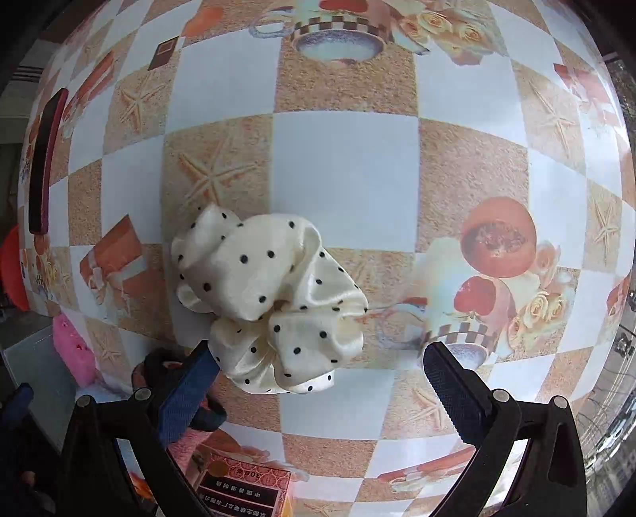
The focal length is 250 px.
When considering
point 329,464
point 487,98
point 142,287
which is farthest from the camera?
point 329,464

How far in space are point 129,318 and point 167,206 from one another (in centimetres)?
8.9

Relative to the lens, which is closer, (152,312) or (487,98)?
(487,98)

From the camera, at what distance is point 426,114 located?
0.088 meters

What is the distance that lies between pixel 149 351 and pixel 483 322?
0.215 metres

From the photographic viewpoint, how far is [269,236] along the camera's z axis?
91 mm

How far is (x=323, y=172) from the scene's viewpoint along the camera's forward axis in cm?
10.1

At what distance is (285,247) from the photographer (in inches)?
3.64

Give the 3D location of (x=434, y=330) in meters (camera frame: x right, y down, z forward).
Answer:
(0.058, 0.030, 0.114)

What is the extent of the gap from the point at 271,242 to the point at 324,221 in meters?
0.028

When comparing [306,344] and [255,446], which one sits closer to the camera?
[306,344]

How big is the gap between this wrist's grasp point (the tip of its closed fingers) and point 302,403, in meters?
0.045

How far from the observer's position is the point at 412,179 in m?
0.097

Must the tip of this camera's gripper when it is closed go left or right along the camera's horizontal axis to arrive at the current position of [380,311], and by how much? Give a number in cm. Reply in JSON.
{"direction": "right", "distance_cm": 2.8}

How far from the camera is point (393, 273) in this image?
0.109 m

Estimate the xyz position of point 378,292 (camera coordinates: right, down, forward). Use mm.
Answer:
(27, 9, 112)

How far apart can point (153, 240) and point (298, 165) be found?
0.093 m

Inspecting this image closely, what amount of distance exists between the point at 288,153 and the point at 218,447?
0.226 m

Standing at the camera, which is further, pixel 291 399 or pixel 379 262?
pixel 291 399

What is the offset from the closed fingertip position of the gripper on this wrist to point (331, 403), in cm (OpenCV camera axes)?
(0.5, 4.2, 0.2)

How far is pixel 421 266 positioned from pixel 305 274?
0.178 ft

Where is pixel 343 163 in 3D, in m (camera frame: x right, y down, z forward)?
(0.010, -0.047, 0.099)

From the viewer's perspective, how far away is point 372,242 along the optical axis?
0.106 m

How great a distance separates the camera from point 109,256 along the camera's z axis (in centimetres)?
12.3

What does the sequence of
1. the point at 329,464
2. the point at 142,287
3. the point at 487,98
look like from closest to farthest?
the point at 487,98 < the point at 142,287 < the point at 329,464

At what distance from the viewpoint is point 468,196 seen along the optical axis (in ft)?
0.315

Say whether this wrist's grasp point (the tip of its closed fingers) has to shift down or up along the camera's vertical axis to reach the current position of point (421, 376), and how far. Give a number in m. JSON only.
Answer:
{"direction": "down", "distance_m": 0.023}
